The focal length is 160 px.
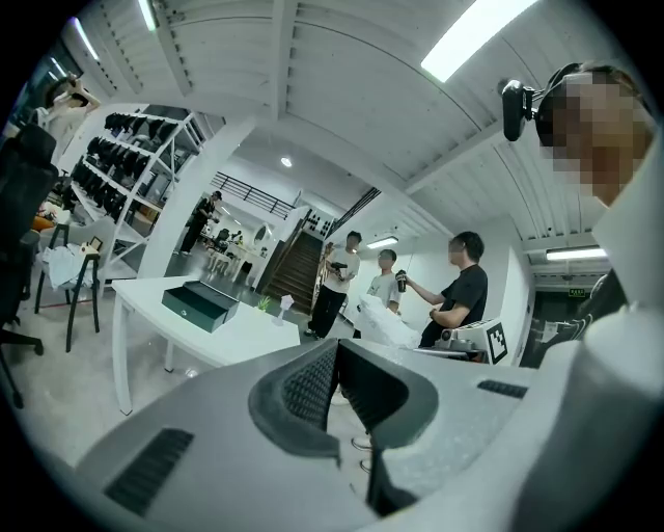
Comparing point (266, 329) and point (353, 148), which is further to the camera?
point (353, 148)

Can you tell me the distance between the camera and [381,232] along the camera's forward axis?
3825 millimetres

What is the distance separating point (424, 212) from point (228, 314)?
260.3 centimetres

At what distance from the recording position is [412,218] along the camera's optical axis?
278.2cm

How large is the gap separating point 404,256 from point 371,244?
81.7cm

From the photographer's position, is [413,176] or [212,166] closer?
[212,166]

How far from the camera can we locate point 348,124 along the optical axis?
151.1cm

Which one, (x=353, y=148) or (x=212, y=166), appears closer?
(x=212, y=166)

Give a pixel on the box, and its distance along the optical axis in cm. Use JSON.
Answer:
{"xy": [199, 304], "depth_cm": 53.8}

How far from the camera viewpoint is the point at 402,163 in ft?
5.75

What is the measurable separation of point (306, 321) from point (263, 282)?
1290mm

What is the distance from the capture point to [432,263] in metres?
2.61

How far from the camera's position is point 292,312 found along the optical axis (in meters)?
3.09

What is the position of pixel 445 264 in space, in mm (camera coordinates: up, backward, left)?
(-19, -2327, -1890)

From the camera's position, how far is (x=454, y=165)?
1.20 meters

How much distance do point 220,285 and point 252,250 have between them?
1.19 meters

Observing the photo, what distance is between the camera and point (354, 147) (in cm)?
180.2

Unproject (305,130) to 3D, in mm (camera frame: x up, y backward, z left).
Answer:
(1722, -1654, 366)
